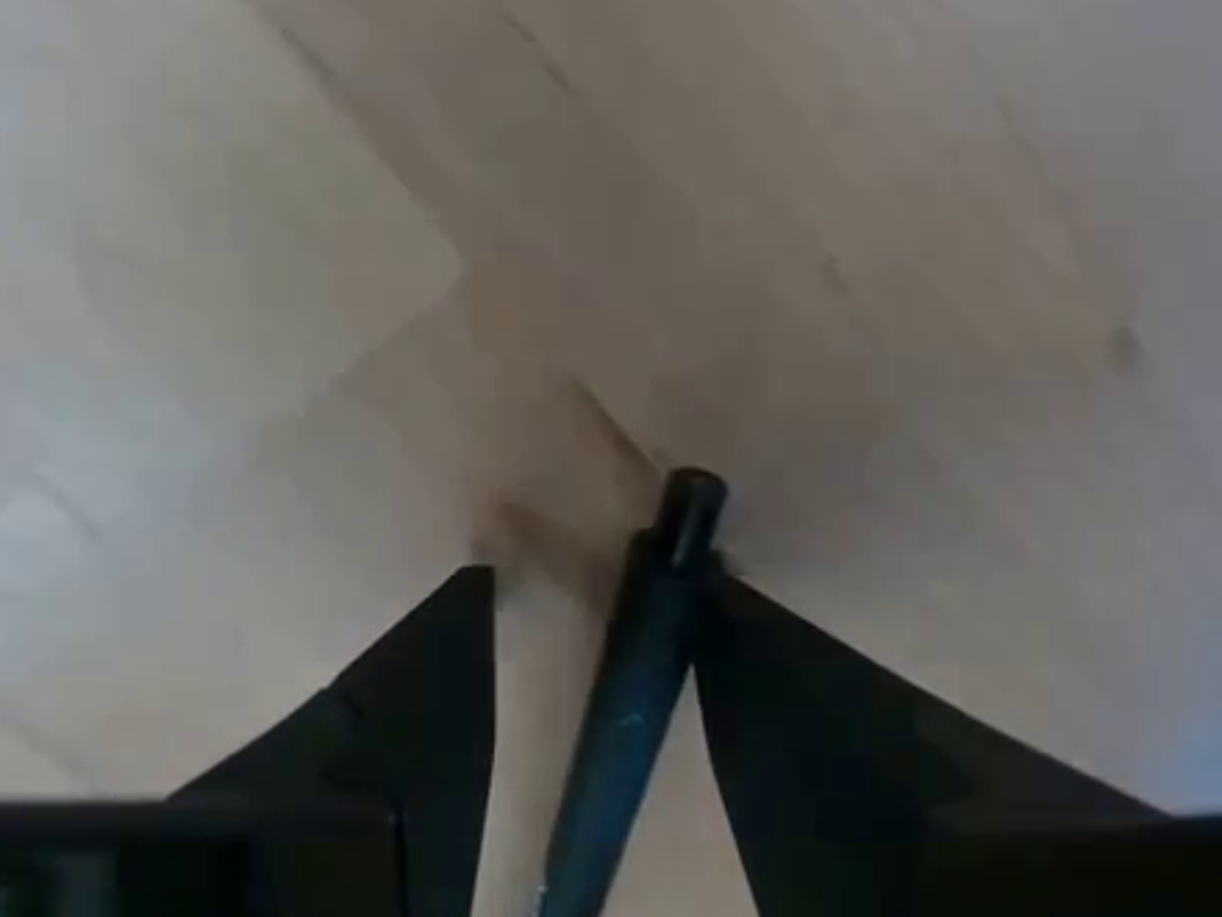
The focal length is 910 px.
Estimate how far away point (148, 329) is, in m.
0.102
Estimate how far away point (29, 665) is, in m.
0.132
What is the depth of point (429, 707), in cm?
7.0
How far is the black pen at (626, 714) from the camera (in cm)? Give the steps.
Actual size ≈ 1.0 cm
Opposite edges: (589, 705), (667, 726)
Size in the image = √((667 - 589)² + (726 - 705)²) = 81 px
Depth = focal length × actual size / size in the image = 910 × 1.0 / 81 = 11.2 cm
